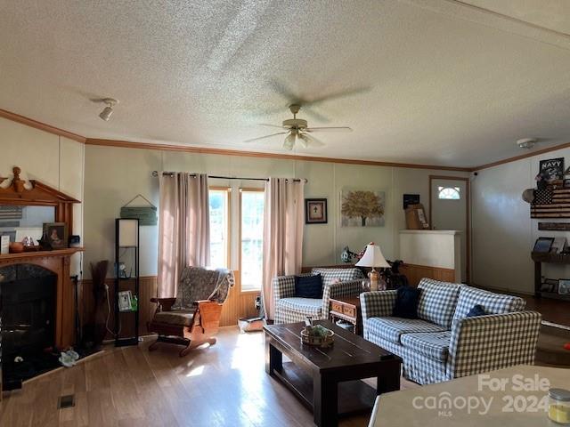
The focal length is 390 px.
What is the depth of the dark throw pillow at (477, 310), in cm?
334.9
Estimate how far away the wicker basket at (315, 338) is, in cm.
326.8
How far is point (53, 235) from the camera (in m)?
4.258
